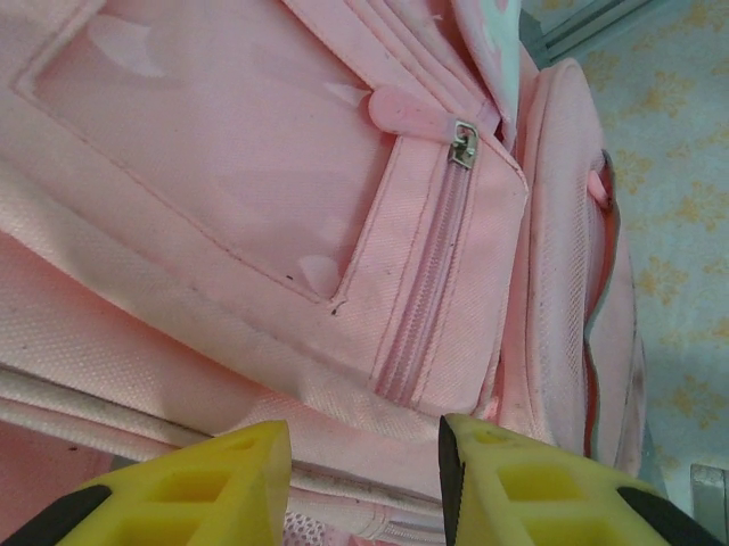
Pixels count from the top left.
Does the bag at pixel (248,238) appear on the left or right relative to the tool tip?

left

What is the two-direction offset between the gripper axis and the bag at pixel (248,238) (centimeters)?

left by 3.0; up by 3.1

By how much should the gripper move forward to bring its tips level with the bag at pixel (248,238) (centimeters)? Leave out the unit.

3.6

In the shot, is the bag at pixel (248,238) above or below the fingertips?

above

